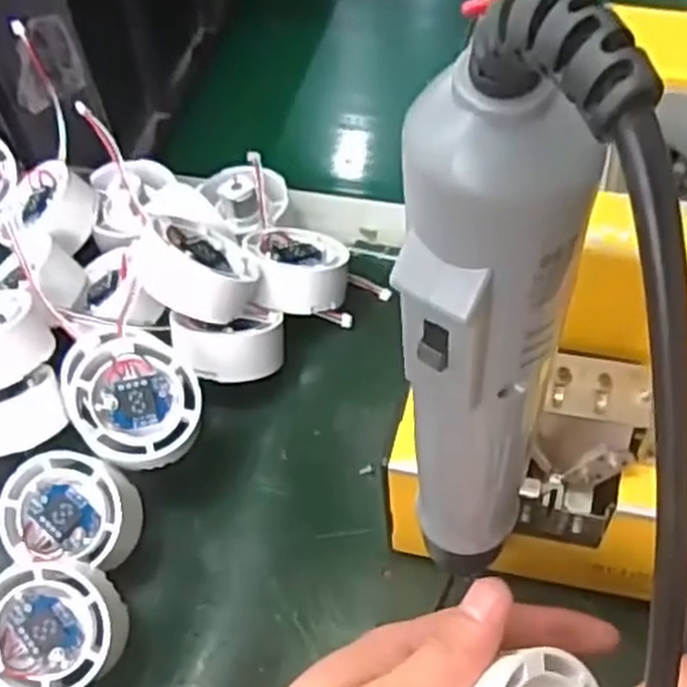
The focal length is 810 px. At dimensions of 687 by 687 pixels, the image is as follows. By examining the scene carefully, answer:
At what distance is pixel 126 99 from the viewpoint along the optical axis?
1.664 feet

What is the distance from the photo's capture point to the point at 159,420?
35.8 cm

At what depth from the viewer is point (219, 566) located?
1.140 ft

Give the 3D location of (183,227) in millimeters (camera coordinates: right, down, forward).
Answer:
(-74, -49, 404)

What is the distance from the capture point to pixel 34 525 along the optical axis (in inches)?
13.62

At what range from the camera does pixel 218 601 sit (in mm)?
335

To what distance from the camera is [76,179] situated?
0.47 meters

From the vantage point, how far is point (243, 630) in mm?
325

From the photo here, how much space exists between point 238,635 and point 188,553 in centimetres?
4.8

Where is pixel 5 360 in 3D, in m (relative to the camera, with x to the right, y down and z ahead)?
(-0.150, 0.012, 0.374)

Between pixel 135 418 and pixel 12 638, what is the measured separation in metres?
0.10

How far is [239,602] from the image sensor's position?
334mm

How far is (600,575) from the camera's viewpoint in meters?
0.31

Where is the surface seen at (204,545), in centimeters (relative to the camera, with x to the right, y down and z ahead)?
(-6.3, 9.3, 35.6)
